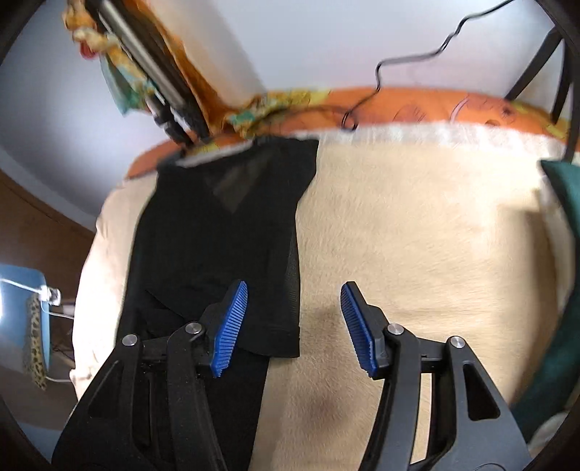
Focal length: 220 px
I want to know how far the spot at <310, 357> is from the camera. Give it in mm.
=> 113
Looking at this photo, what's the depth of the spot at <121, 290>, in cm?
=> 20.8
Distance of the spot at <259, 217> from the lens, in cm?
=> 16.8
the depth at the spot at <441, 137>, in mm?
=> 145
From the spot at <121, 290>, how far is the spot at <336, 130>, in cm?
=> 30.1
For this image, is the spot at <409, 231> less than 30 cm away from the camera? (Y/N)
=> Y
